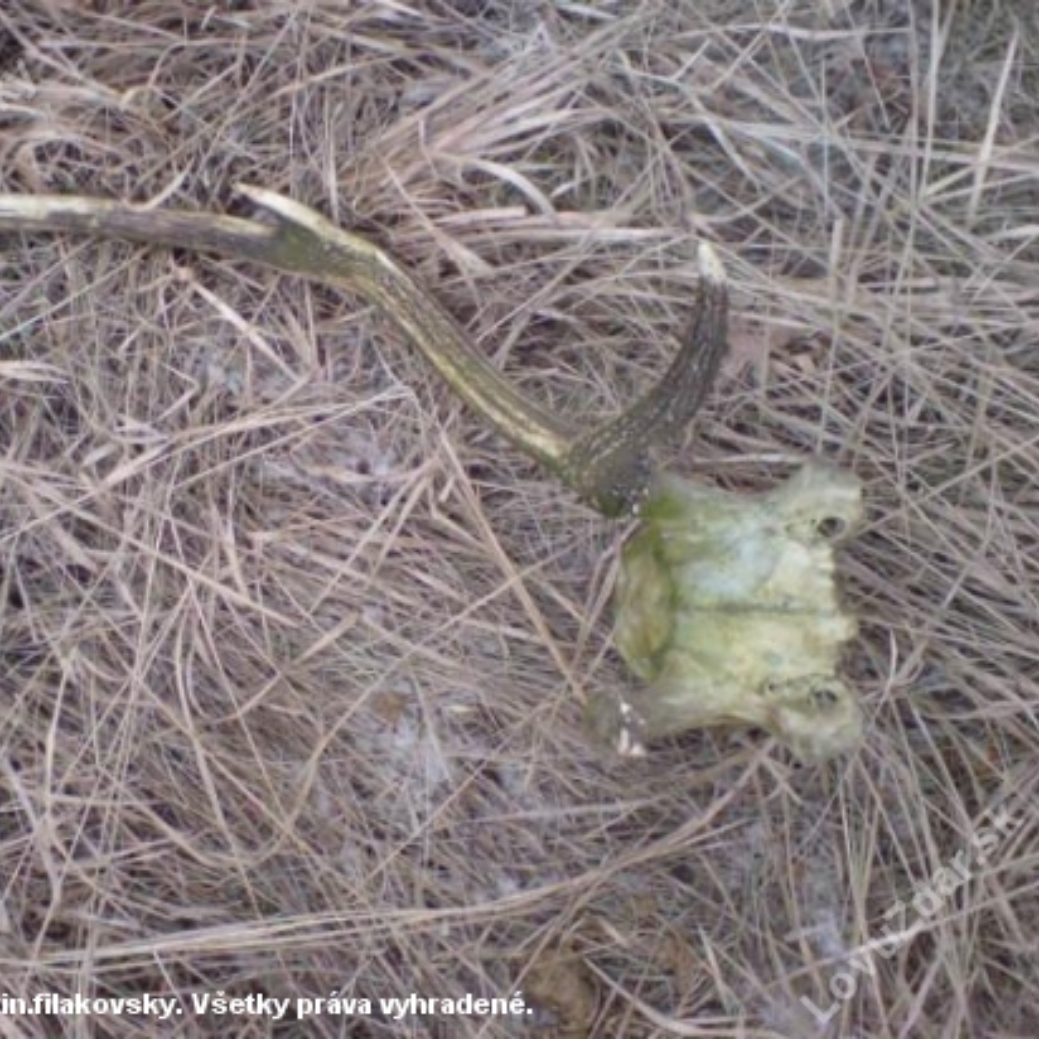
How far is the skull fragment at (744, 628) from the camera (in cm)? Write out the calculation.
Edge pixels: (809, 463), (809, 757)
Real span: about 12.1 cm
Span in the image = 757 - 463 = 294 px
Focal length: about 1600 px
Depth = focal length * real span / span in the image = 1600 * 12.1 / 294 = 65.9 cm
